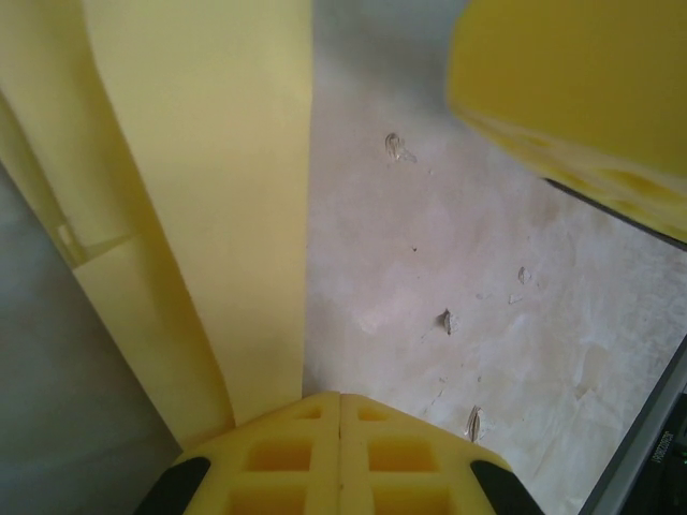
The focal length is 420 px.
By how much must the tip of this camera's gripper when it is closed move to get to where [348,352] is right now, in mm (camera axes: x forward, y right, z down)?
(6, 2, -13)

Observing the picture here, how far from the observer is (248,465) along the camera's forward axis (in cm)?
6.6

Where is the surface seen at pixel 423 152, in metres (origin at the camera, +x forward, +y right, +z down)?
(0.112, 0.023, -0.029)

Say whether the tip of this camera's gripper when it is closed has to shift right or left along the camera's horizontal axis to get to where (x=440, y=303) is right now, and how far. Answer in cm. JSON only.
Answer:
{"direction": "right", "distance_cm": 2.9}

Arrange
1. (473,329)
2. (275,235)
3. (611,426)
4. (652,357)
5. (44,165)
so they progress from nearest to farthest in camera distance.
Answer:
1. (44,165)
2. (275,235)
3. (473,329)
4. (611,426)
5. (652,357)

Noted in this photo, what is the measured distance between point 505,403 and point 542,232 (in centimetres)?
6.7

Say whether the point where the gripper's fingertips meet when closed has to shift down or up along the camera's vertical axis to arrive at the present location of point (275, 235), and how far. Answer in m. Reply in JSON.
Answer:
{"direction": "up", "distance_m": 0.039}

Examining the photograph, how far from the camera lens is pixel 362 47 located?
3.75 inches

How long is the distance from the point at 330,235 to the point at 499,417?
0.105 meters

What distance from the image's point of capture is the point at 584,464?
0.221m

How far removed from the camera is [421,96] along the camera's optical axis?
11.0 cm

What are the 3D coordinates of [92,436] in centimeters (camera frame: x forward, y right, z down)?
(6.5, -3.8, 2.7)

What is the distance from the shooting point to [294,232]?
8.2 centimetres

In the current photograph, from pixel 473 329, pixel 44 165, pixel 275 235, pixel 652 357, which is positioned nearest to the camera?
pixel 44 165

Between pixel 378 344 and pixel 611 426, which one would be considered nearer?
pixel 378 344

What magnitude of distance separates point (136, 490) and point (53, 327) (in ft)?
0.103

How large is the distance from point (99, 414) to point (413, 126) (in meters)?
0.093

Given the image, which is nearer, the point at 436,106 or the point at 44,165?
the point at 44,165

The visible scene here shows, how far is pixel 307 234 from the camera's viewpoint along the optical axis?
0.089 metres

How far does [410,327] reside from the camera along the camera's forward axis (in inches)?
4.51

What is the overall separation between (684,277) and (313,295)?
0.403 meters

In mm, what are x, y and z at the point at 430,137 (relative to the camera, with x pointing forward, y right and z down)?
(114, 26, -33)

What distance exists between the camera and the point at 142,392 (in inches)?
2.74

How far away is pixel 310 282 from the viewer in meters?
0.091

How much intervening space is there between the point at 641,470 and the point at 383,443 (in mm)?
338

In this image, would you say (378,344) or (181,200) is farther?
(378,344)

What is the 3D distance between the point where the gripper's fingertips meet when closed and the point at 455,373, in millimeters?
52
